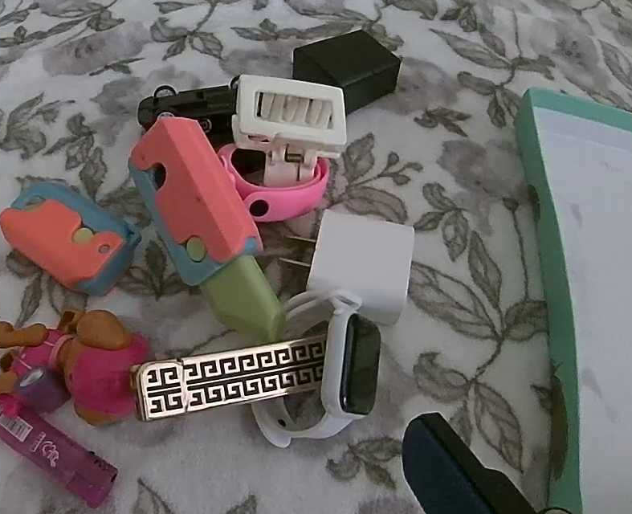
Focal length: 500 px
<question>Find the real distance, not the image one, between the spot at pixel [507, 128] and the spot at pixel [464, 232]. Measure in inches.</question>
<answer>roughly 3.5 inches</answer>
<question>Find the black charger cube. Give the pixel, then the depth in inches.</question>
<answer>[347, 71], 10.2 inches</answer>
<question>Can the camera see the white charger plug right now?</question>
<answer>yes</answer>
<question>How far is the white slatted clip from me, looking through this camera, in inches?</question>
<answer>roughly 8.8 inches</answer>
